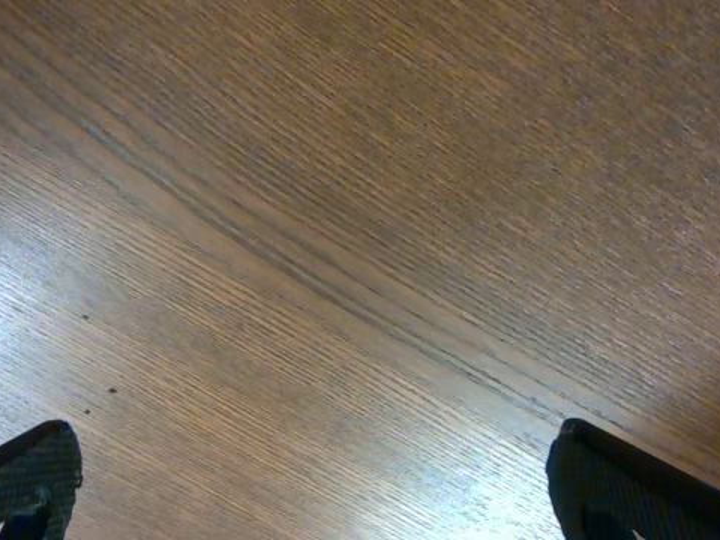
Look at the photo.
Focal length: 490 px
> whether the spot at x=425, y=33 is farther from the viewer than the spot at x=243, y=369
Nope.
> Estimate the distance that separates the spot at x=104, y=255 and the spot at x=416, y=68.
My estimate is 13.1 cm.
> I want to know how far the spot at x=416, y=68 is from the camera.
Close to 15.8 cm.
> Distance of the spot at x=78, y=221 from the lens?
I'd say 17.4 cm.
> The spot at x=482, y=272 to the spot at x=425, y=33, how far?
Around 8.2 cm.
